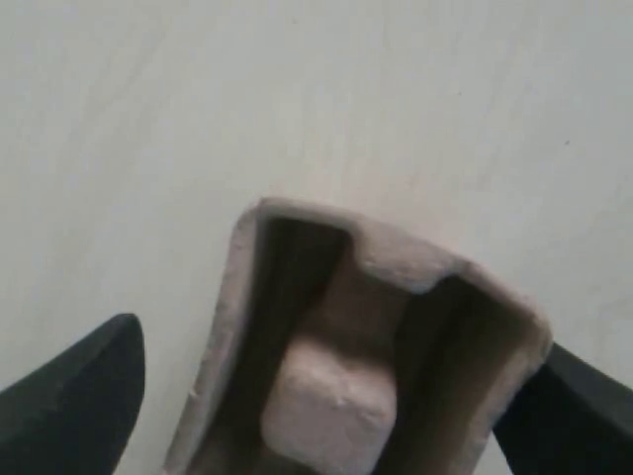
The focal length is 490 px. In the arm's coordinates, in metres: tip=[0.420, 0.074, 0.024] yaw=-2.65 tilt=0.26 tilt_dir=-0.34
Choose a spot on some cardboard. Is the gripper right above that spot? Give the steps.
Cardboard: at (336, 328)
Where the gripper would land: (312, 346)
Gap right in the picture ≈ 0.006 m
Gap up in the picture ≈ 0.006 m
Picture right, in the arm's axes = (cos(yaw), sin(yaw)) = (cos(-2.65), sin(-2.65)) = (-0.882, -0.472)
Picture up, in the arm's axes = (-sin(yaw), cos(yaw)) = (0.472, -0.882)
Move = gap right × picture right + gap up × picture up = 0.006 × (-0.882, -0.472) + 0.006 × (0.472, -0.882) = (-0.002, -0.008) m
Goal = tip + move = (0.420, 0.074) + (-0.002, -0.008) = (0.418, 0.066) m
Length of the move = √((-0.002)² + (-0.008)²) = 0.008 m
Lined up (within 0.02 m)? 0.008 < 0.02, so yes
